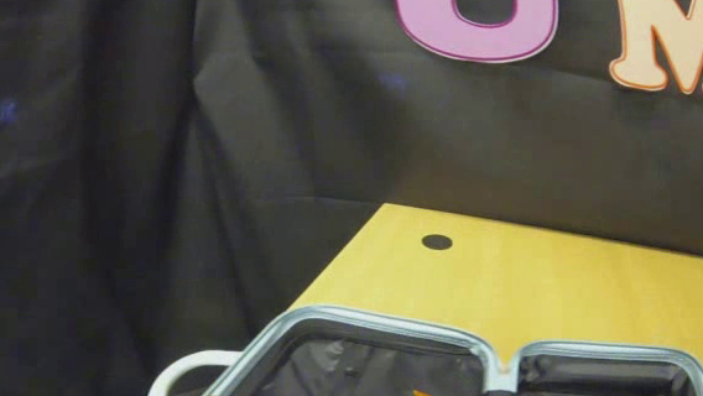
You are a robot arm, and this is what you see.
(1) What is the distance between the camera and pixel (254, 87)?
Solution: The depth is 78.3 cm.
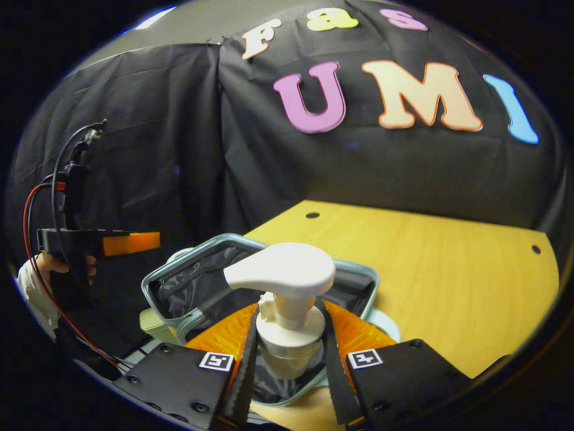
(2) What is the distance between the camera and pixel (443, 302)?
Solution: The depth is 24.5 cm.
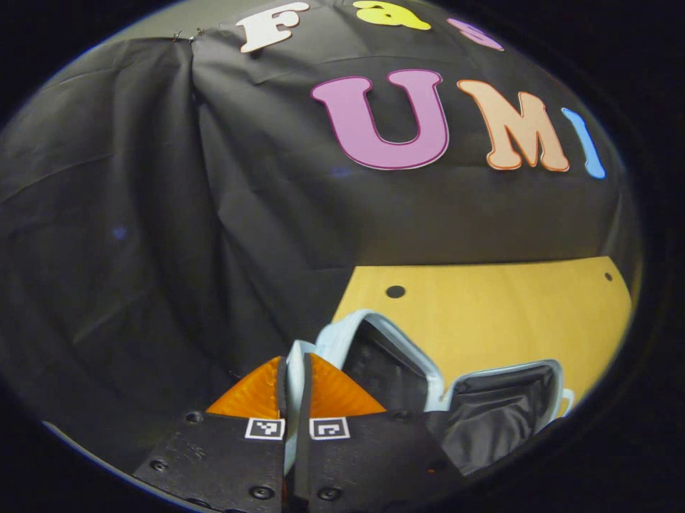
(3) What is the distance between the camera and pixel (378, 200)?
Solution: The depth is 59.4 cm.
